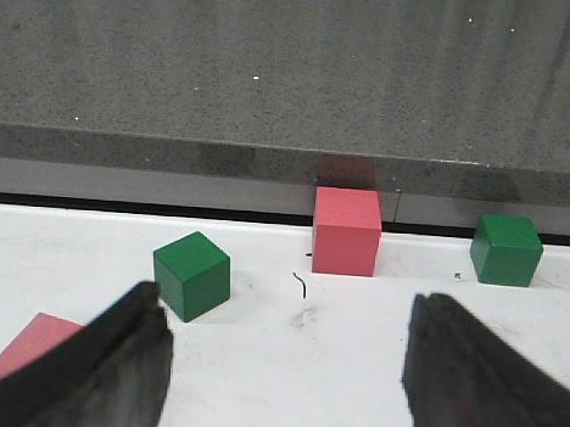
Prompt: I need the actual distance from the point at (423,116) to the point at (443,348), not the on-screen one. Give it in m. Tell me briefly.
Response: The real-world distance between the point at (423,116) and the point at (443,348) is approximately 0.569 m.

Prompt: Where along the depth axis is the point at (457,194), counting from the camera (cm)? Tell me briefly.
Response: The z-distance from the camera to the point at (457,194) is 59.2 cm.

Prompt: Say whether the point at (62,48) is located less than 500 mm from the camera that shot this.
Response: No.

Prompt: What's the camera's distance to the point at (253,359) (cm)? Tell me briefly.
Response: From the lens, the point at (253,359) is about 48.3 cm away.

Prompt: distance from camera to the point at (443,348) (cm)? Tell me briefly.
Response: The depth of the point at (443,348) is 9.8 cm.

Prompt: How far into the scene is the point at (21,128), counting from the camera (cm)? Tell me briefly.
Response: The camera is separated from the point at (21,128) by 57.5 cm.

